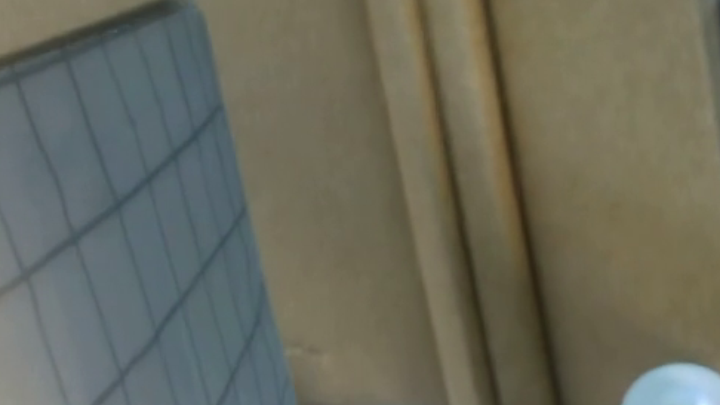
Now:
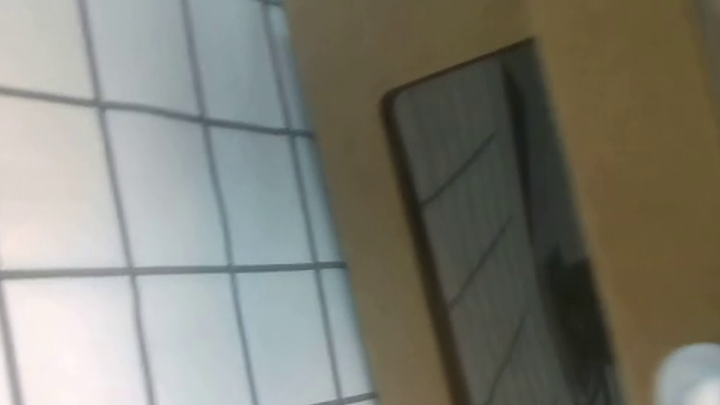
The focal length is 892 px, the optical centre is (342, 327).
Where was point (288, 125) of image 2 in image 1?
out of view
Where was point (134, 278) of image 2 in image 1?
out of view
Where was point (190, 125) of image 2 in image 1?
out of view
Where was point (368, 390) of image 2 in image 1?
out of view
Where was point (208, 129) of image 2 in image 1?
out of view
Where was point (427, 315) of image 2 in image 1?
out of view
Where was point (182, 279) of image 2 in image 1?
out of view
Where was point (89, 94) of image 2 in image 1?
out of view
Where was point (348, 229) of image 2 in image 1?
out of view
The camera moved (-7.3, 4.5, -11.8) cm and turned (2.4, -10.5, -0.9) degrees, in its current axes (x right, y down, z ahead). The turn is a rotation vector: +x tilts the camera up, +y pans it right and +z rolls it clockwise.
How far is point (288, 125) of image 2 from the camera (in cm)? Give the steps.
Match in image 1: out of view, so can't triangulate
Estimated depth ~ 32.0 cm
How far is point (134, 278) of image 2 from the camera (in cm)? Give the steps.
Match in image 1: out of view, so can't triangulate
Estimated depth ~ 25.5 cm
